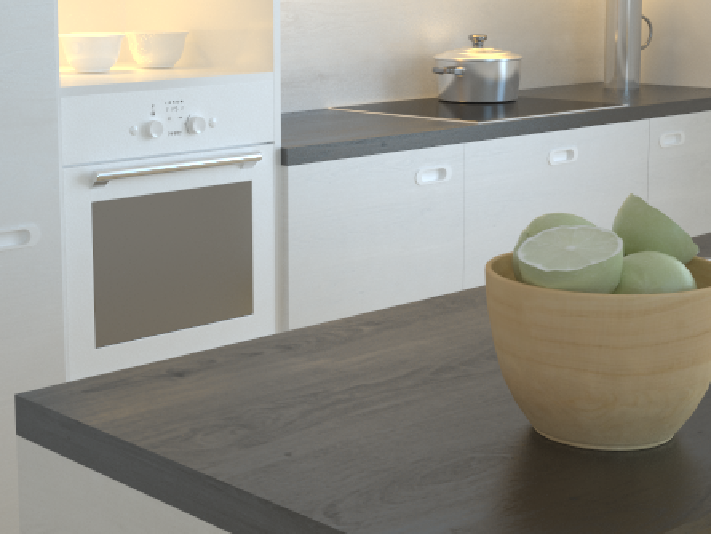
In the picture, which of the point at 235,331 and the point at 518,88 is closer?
the point at 235,331

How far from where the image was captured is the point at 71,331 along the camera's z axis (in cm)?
284

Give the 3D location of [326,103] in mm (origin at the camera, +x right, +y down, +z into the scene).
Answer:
(-83, -468, 4023)

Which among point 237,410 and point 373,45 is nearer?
point 237,410

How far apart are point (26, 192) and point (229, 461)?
1643 millimetres

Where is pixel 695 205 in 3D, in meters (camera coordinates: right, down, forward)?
(1.02, -0.19, 4.36)

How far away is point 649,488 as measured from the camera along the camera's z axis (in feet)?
3.66

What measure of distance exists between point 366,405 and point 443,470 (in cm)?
18

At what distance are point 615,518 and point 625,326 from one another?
158 mm

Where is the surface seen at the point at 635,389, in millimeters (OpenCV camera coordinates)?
(222, 96, 1156)

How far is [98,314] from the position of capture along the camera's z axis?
9.44ft

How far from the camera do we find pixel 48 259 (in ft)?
9.02

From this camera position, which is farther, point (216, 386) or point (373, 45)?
point (373, 45)

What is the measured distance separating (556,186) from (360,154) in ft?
2.50

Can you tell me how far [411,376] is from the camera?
55.3 inches

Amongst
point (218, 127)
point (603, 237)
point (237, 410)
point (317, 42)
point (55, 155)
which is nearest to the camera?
point (603, 237)

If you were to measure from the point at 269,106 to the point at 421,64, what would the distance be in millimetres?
1247

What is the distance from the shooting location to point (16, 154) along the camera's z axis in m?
2.66

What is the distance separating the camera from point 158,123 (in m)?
2.89

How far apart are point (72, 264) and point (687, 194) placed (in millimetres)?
2177

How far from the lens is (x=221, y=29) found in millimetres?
3222

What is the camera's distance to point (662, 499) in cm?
109

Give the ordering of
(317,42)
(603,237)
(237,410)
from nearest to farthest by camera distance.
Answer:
(603,237), (237,410), (317,42)
